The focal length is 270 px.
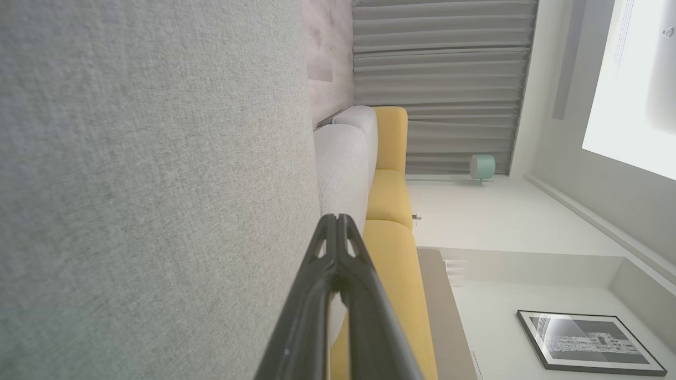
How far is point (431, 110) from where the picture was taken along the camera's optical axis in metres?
3.471

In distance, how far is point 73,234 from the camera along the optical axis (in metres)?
0.094

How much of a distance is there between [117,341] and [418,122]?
374.5 centimetres

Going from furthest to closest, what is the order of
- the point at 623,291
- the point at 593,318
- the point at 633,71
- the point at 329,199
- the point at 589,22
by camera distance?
the point at 589,22, the point at 633,71, the point at 623,291, the point at 593,318, the point at 329,199

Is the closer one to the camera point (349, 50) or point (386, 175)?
point (386, 175)

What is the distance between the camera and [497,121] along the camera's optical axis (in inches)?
133.26

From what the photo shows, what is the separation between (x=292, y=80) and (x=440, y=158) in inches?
144.18

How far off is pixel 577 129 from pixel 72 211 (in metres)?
3.639

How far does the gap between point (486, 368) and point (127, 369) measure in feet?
5.770

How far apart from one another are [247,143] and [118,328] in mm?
133

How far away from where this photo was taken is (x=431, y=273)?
5.744ft

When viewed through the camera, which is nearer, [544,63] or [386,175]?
[386,175]

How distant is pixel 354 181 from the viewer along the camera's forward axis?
0.996m

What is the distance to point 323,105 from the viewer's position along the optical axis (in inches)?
77.35

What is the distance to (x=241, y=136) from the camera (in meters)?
0.192

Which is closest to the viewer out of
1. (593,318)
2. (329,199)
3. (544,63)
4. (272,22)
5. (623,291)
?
(272,22)

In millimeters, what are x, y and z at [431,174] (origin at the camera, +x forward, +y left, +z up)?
(3724, -1279, 207)

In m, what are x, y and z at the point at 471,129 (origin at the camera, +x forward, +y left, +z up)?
(3.472, -1.689, 0.763)

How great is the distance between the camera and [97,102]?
10.0 cm

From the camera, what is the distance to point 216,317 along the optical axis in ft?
0.548

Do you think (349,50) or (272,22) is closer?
(272,22)

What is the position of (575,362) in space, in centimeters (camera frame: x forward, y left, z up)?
(133.6, -125.3, -90.7)

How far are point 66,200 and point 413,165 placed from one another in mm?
3851
